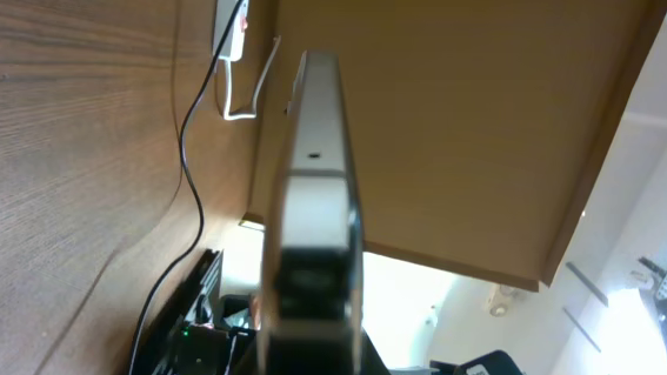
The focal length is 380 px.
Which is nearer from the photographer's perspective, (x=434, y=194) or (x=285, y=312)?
(x=285, y=312)

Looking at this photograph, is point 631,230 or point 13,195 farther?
point 631,230

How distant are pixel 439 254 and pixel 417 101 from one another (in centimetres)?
38.9

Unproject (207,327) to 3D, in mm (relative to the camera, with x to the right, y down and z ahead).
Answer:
(-163, 181, 489)

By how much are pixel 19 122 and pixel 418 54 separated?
0.762 metres

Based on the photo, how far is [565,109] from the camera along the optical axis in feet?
2.789

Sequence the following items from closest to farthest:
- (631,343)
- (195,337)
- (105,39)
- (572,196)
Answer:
(105,39), (195,337), (572,196), (631,343)

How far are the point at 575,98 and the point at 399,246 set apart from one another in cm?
51.8

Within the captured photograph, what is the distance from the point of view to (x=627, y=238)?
7.977 feet

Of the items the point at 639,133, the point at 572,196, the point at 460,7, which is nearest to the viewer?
the point at 460,7

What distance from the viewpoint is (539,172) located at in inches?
35.22

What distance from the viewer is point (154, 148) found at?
36.9 centimetres

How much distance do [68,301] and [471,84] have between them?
2.666 ft

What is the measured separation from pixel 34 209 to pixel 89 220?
62mm

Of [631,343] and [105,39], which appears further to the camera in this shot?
[631,343]

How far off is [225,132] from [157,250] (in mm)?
242

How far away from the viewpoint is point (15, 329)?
0.229 metres

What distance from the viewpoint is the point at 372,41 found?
823mm

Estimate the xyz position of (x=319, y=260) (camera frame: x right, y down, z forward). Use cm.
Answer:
(-0.2, 1.2, 6.1)

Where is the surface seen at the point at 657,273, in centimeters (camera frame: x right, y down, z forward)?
(182.5, 48.4, 220.5)

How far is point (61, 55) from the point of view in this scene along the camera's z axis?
22.0 cm

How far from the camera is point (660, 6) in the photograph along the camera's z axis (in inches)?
30.47

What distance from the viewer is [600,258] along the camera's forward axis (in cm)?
251.4
